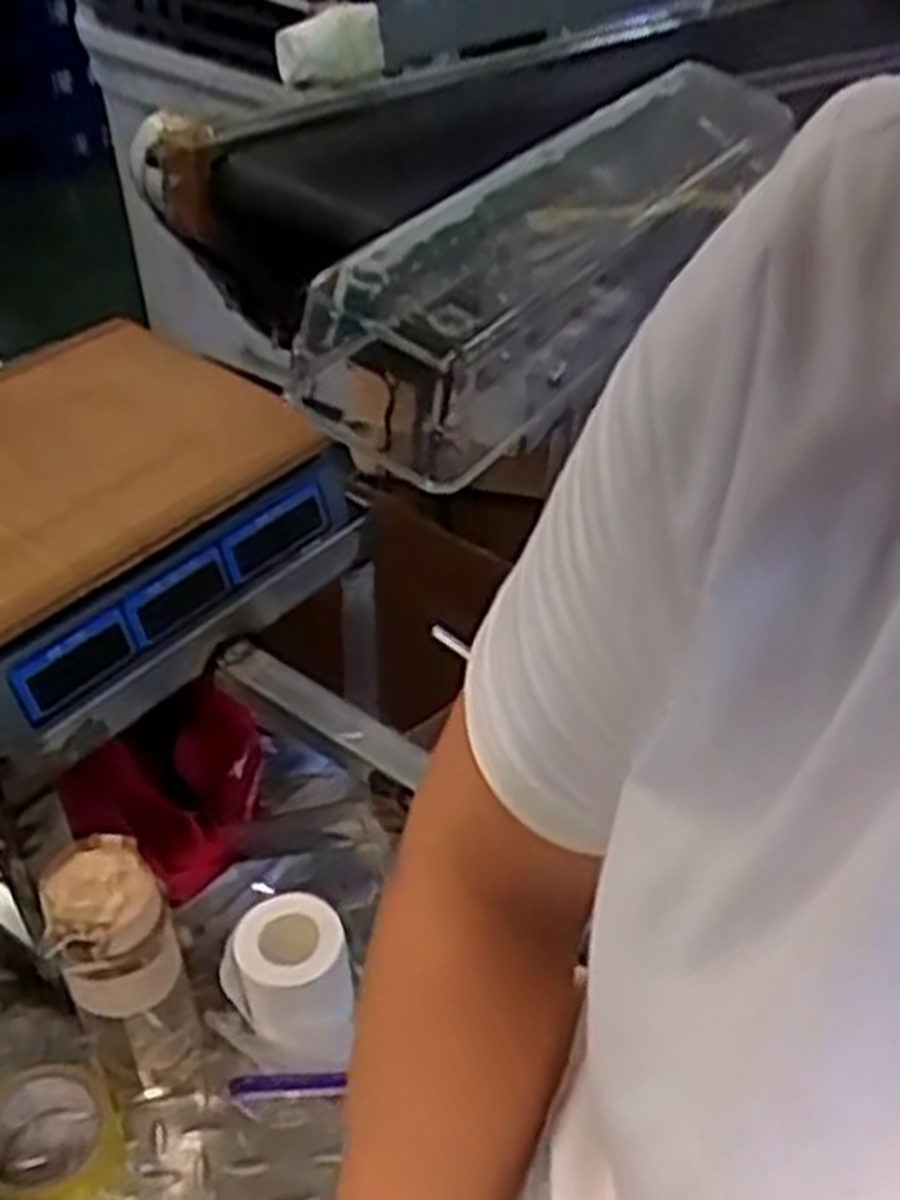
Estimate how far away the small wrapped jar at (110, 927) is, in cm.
78.0
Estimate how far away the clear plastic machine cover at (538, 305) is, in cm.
50.8
